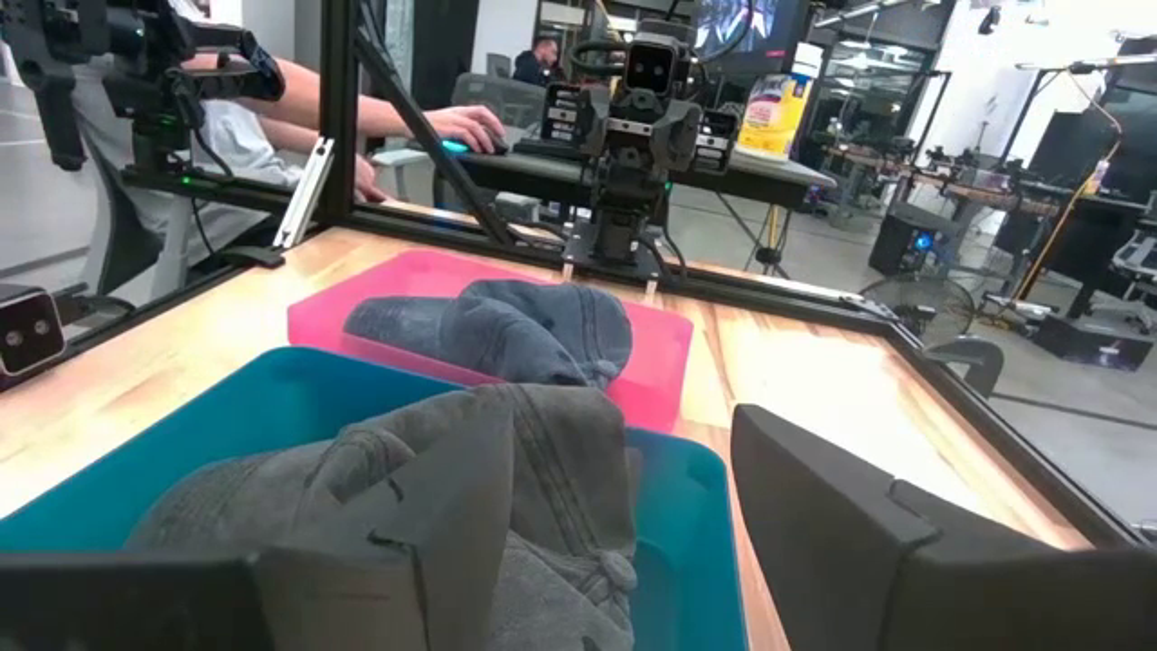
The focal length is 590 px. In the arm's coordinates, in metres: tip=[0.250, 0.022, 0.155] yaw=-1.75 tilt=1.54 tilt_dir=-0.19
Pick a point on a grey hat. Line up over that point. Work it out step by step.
Grey hat: pixel (564, 474)
Going straight down, the gripper lands: below the picture
Gap right in the picture ≈ 0.002 m
Gap up in the picture ≈ 0.105 m
Picture right, in the arm's axes = (cos(yaw), sin(yaw)) = (cos(-1.75), sin(-1.75)) = (-0.178, -0.984)
Picture up, in the arm's axes = (-sin(yaw), cos(yaw)) = (0.984, -0.178)
Move = gap right × picture right + gap up × picture up = 0.002 × (-0.178, -0.984) + 0.105 × (0.984, -0.178) = (0.103, -0.021) m
Goal = tip + move = (0.250, 0.022) + (0.103, -0.021) = (0.353, 0.001) m
Length of the move = √(0.103² + (-0.021)²) = 0.105 m
Already lined up (within 0.02 m)? 0.105 ≥ 0.02, so no
